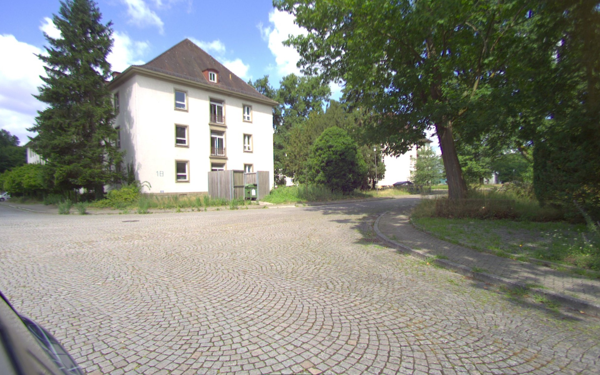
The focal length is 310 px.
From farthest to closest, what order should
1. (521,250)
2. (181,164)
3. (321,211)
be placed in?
(181,164), (321,211), (521,250)

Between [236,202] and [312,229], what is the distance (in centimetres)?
1197

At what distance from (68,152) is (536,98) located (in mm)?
30095

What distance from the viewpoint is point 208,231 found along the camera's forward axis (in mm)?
10773

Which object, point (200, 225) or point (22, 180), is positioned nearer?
point (200, 225)

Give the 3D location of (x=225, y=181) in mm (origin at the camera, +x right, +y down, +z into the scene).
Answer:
(-5489, -415, 24646)

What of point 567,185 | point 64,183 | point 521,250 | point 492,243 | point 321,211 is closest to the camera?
point 521,250

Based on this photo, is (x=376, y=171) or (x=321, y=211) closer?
(x=321, y=211)

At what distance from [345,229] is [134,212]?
16204 millimetres

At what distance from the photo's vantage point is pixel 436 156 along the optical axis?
6604 cm

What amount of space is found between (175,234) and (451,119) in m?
11.2

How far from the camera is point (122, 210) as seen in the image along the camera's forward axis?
22921 mm

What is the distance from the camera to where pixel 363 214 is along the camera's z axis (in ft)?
52.8

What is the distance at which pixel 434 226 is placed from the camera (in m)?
10.1

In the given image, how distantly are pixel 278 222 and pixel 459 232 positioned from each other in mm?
6795

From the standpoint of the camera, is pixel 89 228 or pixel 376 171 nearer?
pixel 89 228

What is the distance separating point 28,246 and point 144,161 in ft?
72.3

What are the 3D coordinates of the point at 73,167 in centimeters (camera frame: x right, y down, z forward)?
(-1710, -144, 2405)

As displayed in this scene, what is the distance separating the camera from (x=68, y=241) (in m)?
8.96

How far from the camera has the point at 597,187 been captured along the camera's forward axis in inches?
353

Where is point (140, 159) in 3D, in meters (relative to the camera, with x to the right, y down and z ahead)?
(-14.14, -2.38, 28.42)

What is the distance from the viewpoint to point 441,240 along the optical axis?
7941 mm

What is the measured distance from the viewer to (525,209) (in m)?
12.7
